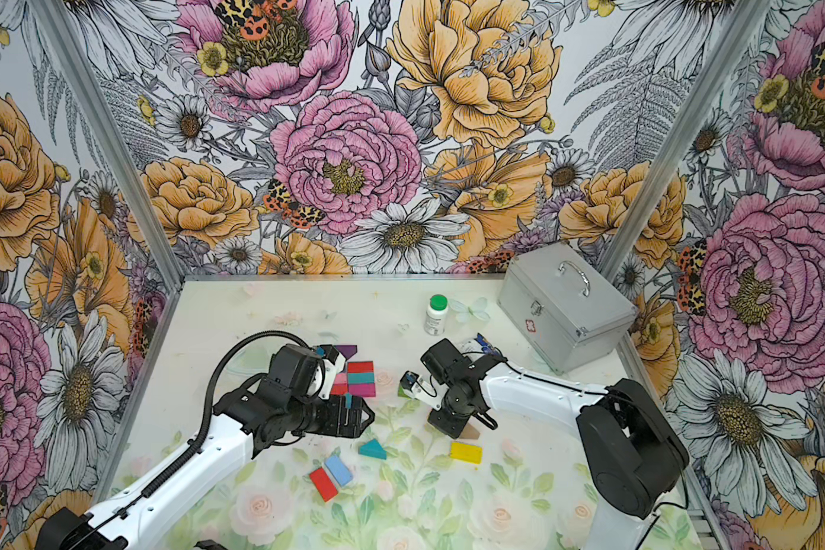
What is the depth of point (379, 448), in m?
0.906
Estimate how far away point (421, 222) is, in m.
1.141
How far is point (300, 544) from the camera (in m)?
0.811
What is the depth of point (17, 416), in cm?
71.7
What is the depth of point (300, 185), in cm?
105.7
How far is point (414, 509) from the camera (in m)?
0.851
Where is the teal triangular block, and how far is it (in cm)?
(373, 448), 91.1 cm
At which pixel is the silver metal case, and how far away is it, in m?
(544, 293), 0.995 m
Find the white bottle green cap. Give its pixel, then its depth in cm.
(434, 322), 107.8 cm
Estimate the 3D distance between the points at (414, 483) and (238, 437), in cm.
45.6
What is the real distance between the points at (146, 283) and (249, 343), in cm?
55.3
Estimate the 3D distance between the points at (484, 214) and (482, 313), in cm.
25.1
